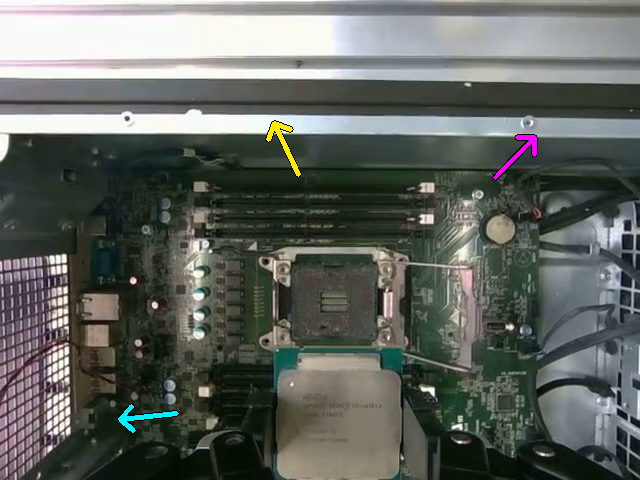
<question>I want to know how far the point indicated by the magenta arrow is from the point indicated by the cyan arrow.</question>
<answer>The distance of the point indicated by the magenta arrow from the point indicated by the cyan arrow is about 30.7 cm.</answer>
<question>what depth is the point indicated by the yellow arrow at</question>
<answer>The z-distance from the camera to the point indicated by the yellow arrow is 14.9 cm.</answer>
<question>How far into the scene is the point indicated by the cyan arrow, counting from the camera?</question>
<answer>Relative to the camera, the point indicated by the cyan arrow sits at a depth of 29.9 cm.</answer>
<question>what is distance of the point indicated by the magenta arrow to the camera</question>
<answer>The range from the camera to the point indicated by the magenta arrow is 15.4 cm.</answer>
